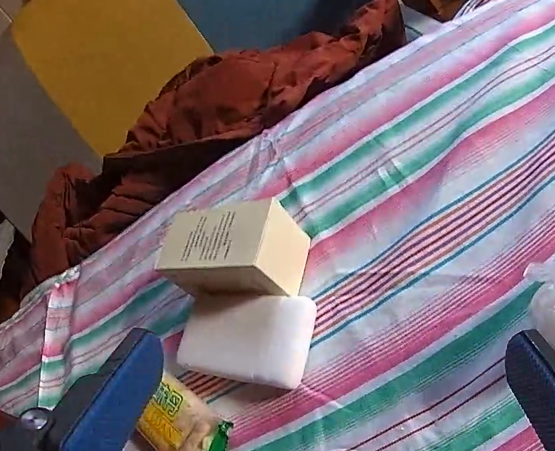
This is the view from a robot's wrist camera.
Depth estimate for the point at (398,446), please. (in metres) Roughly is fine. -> In camera coordinates, the point at (398,446) has a depth of 0.18 m.
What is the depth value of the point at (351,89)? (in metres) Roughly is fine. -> The point at (351,89) is at a depth of 0.38 m.
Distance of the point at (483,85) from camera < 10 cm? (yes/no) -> no
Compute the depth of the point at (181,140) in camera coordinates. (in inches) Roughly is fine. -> In this image, the depth of the point at (181,140) is roughly 20 in.
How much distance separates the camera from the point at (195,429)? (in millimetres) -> The depth of the point at (195,429) is 232 mm.
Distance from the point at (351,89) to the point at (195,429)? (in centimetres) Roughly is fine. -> A straight line from the point at (195,429) to the point at (351,89) would be 32 cm long.
